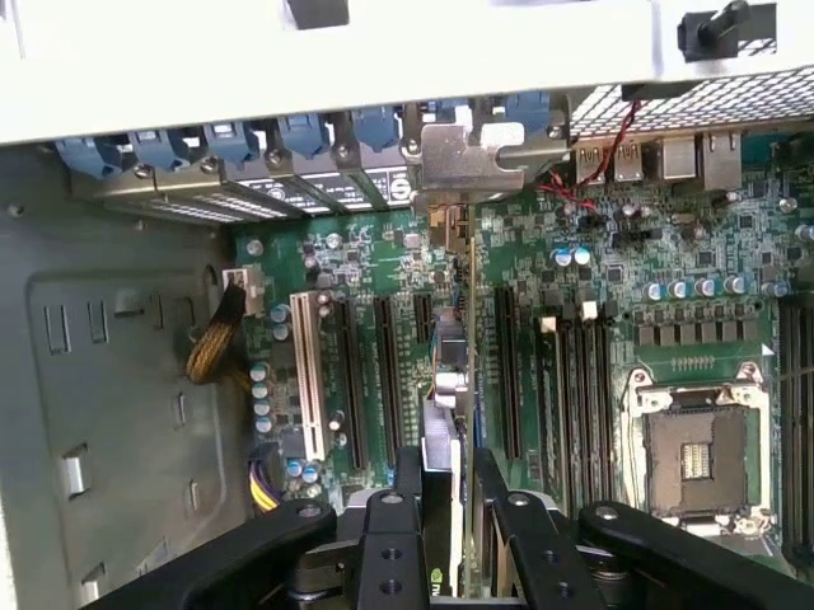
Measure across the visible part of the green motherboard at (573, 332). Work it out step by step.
Real size: about 26.6 cm
Edges: (264, 305), (779, 351)
Apparent size = sqrt((779 - 264)^2 + (351 - 305)^2) = 517 px
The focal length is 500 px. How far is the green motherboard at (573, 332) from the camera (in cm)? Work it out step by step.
Distance = focal length * real size / apparent size = 500 * 26.6 / 517 = 25.7 cm
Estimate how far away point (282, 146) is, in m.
0.145
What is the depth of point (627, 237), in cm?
24.4
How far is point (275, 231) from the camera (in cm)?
26.0
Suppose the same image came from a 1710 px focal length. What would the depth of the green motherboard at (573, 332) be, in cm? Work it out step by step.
Distance = focal length * real size / apparent size = 1710 * 26.6 / 517 = 88.0 cm
